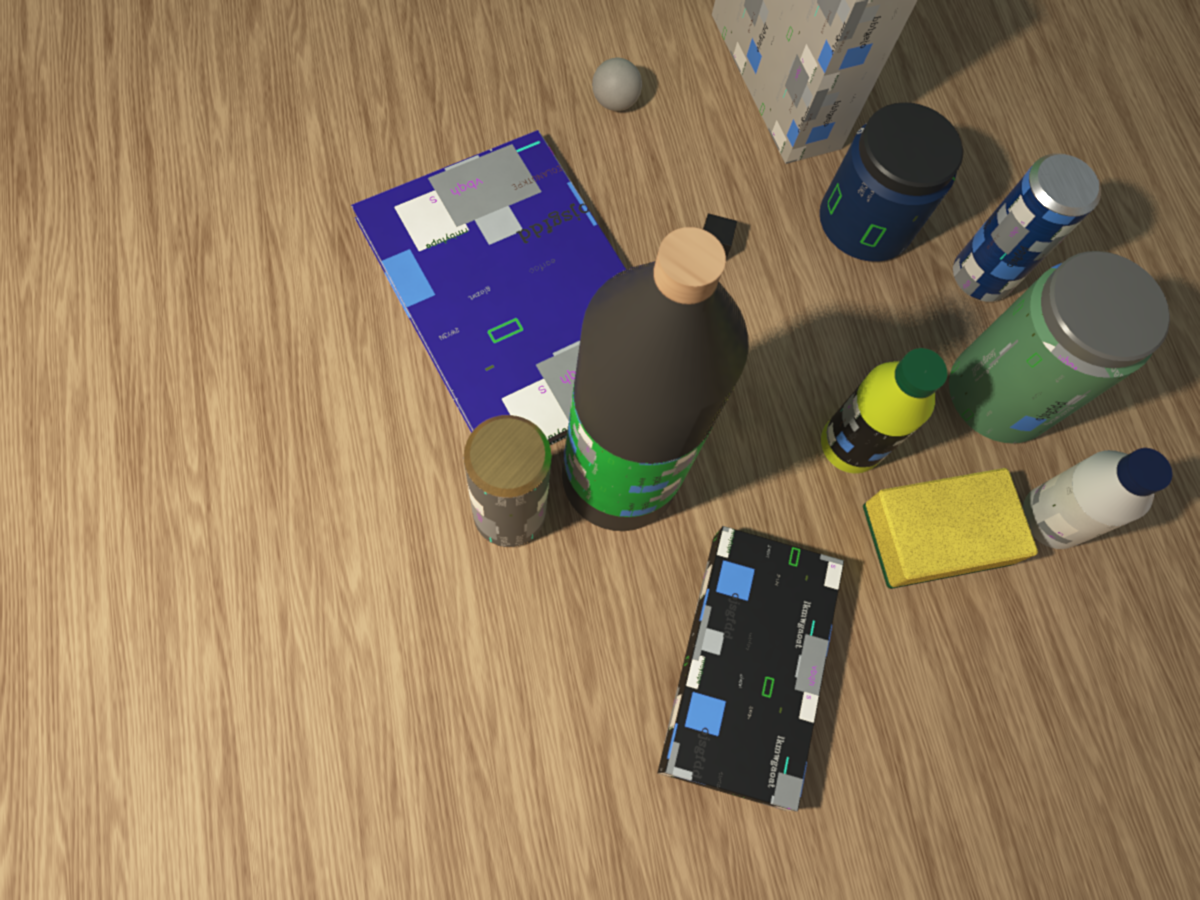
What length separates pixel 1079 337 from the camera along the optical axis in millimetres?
601

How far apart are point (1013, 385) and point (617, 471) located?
0.31 metres

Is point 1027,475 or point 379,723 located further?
point 1027,475

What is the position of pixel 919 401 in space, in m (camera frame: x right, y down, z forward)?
(0.210, -0.032, 0.612)

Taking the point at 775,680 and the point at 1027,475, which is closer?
the point at 775,680

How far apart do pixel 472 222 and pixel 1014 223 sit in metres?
0.41

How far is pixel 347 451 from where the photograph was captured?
2.275 ft

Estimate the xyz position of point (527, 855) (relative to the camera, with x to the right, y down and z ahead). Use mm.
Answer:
(-47, 266, 611)

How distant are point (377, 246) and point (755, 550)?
37.4 centimetres

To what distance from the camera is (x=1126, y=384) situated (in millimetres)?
768

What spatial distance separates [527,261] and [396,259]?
0.10 meters

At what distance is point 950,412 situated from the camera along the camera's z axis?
29.36 inches

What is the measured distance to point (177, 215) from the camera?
29.44 inches

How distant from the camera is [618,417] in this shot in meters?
0.49

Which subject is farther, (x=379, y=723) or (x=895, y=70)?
(x=895, y=70)

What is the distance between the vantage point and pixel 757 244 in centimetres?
78.4

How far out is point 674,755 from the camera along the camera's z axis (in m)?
0.60

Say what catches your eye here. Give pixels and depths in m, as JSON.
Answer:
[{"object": "sponge", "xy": [948, 528], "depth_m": 0.672}, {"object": "bottle", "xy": [1096, 496], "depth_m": 0.637}]
